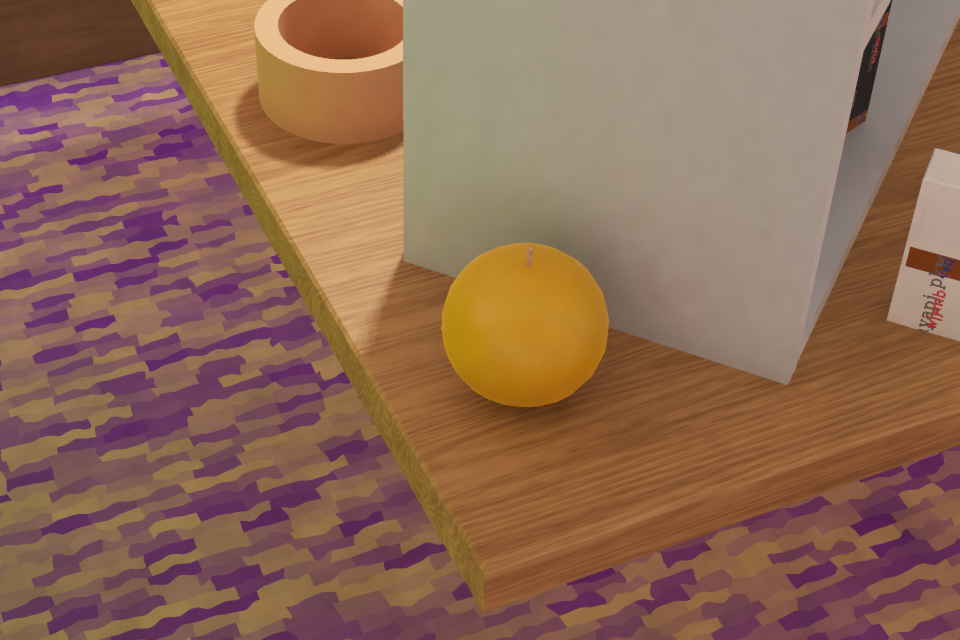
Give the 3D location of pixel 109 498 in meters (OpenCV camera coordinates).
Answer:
(-0.377, 0.182, 1.698)

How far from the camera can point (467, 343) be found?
758 millimetres

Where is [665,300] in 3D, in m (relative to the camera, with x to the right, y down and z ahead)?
(0.090, -0.010, 0.813)

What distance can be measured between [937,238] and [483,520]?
10.33 inches

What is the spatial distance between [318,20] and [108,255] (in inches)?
41.46

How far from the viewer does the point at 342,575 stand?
1632 mm

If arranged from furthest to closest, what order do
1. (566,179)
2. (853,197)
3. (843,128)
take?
(853,197) → (566,179) → (843,128)

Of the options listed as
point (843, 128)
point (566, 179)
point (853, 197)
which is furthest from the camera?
point (853, 197)

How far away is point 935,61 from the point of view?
100.9cm

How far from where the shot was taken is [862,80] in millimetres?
926

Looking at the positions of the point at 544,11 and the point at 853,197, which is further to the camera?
the point at 853,197

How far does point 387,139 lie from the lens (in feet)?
3.131

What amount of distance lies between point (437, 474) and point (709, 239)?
167mm

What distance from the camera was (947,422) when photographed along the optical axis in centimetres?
80.7

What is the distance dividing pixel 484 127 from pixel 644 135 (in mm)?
82

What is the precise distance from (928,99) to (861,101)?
0.082 m

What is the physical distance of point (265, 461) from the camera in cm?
174.2

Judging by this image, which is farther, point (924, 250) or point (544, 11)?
point (924, 250)

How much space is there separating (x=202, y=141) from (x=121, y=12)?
0.235 meters

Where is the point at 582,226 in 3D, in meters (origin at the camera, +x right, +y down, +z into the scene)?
(0.050, -0.045, 0.807)

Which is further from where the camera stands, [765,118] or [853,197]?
[853,197]

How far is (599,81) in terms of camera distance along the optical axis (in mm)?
750

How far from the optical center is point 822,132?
0.716 meters
